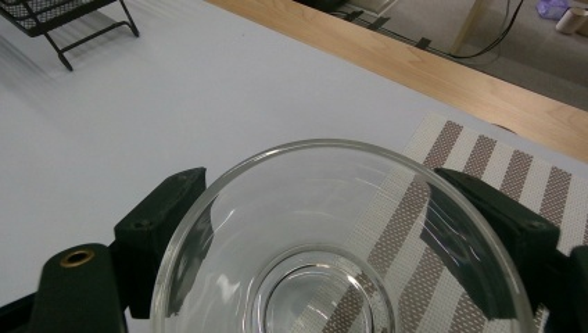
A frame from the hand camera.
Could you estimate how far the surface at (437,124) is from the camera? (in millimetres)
That's 209 mm.
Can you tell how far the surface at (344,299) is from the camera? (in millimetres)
Approximately 124 mm.
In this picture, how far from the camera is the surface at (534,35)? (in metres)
It's roughly 1.442 m from the lens.
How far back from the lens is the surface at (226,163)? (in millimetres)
The camera is 189 mm from the surface at (226,163).
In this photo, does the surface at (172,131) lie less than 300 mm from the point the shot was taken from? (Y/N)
Y.
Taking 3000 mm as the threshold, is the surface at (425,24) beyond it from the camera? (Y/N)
N.
